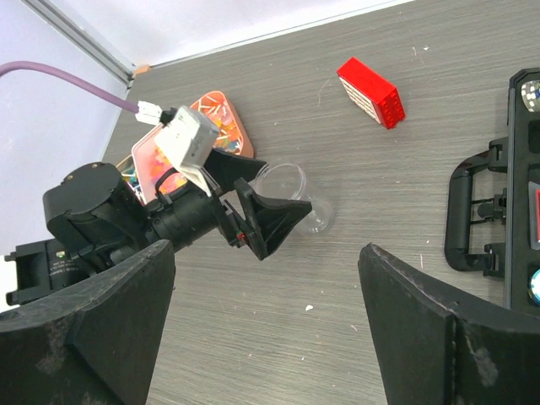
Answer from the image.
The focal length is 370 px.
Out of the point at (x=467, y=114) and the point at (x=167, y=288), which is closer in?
The point at (x=167, y=288)
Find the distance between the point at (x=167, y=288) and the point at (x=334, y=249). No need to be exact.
Approximately 38cm
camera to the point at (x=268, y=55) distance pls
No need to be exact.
Approximately 72cm
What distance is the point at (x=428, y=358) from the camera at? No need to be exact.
Approximately 8cm
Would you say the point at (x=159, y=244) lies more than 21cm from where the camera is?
No
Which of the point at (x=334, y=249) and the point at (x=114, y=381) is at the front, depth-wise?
The point at (x=114, y=381)
